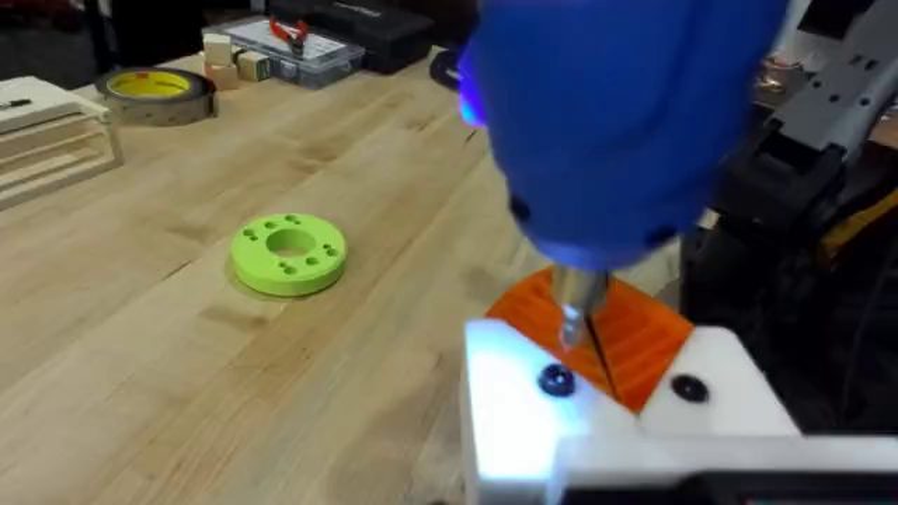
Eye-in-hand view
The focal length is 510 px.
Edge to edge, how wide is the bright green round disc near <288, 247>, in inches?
~3 inches
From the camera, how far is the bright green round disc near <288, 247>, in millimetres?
~422 millimetres
